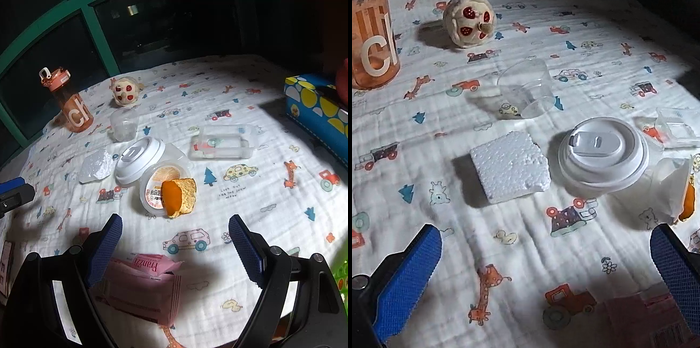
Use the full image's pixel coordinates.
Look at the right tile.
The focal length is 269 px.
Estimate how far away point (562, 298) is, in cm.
19.4
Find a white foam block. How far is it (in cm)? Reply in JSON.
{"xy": [509, 168], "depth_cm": 23.9}
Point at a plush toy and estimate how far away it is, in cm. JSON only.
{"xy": [469, 20], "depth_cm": 35.4}
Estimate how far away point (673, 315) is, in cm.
17.1
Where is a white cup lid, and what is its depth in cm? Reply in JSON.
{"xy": [602, 154], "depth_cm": 25.5}
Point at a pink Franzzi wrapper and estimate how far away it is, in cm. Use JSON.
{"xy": [653, 326], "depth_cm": 16.8}
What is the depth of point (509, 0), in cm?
55.0
